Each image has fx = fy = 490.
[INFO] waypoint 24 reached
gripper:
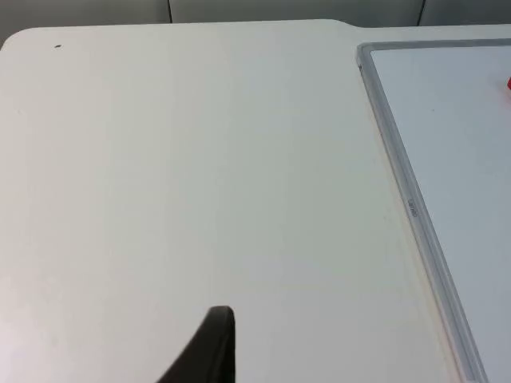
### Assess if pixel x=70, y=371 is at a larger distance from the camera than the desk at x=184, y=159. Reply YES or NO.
NO

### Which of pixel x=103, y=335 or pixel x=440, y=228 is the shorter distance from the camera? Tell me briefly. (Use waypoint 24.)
Pixel x=103, y=335 is nearer the lens.

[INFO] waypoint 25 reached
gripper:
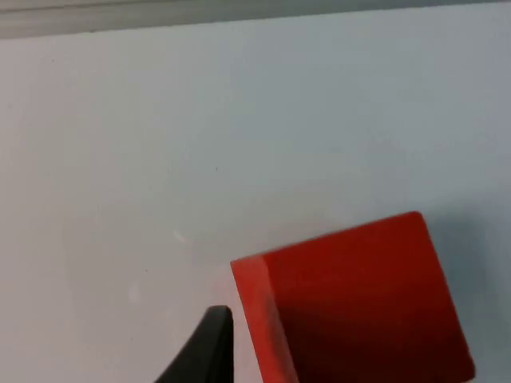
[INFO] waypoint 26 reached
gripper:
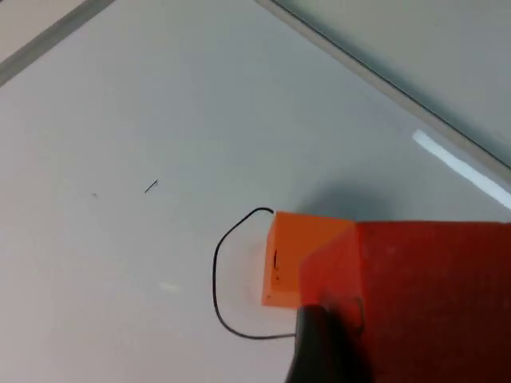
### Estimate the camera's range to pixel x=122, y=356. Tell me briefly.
30.3 cm, roughly.

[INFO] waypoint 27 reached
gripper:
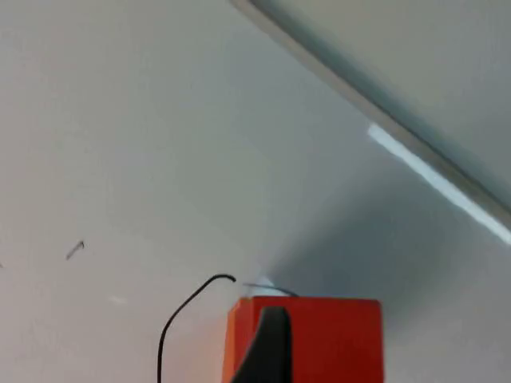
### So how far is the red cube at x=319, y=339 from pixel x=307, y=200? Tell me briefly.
Around 13.4 cm, point to point.

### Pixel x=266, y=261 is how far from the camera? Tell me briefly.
Roughly 28.6 cm.

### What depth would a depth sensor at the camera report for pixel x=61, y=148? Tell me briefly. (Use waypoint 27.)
Depth: 28.3 cm.

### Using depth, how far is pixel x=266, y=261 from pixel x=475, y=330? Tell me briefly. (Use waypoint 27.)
About 13.4 cm apart.

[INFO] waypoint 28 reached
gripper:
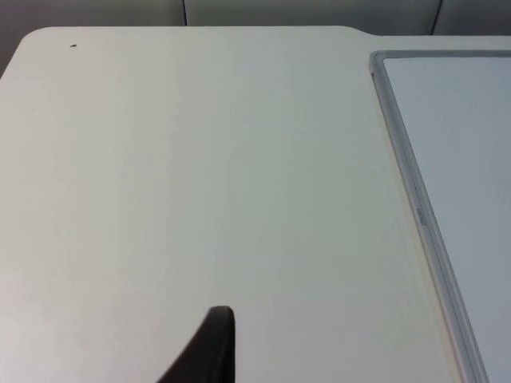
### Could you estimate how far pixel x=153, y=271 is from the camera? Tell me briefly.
Depth: 44.6 cm.

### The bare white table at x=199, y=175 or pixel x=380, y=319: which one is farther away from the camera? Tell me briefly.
The bare white table at x=199, y=175 is the more distant one.

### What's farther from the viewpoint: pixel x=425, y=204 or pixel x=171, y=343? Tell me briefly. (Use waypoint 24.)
Pixel x=425, y=204, it's more distant.

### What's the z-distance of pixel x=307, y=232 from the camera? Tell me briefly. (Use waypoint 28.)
47.6 cm or so.

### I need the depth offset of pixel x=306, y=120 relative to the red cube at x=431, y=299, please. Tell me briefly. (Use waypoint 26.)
Close to 28.4 cm.

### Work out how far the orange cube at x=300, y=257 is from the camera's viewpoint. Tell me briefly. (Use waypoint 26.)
It's roughly 27.9 cm from the lens.

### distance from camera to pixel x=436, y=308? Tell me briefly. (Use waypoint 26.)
That's 9.7 cm.

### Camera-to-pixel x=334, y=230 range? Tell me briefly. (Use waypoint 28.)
Depth: 47.8 cm.

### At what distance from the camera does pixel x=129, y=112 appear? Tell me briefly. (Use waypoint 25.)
The camera is 18.2 cm from pixel x=129, y=112.

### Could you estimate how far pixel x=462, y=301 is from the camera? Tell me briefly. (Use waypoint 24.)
Looks like 42.1 cm.

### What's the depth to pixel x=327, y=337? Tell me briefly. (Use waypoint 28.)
40.5 cm from the camera.

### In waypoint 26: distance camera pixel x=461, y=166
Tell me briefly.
Roughly 38.2 cm.

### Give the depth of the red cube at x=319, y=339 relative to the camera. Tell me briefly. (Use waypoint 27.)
17.8 cm, roughly.

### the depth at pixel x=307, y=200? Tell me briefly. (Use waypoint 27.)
I'd estimate 30.2 cm.

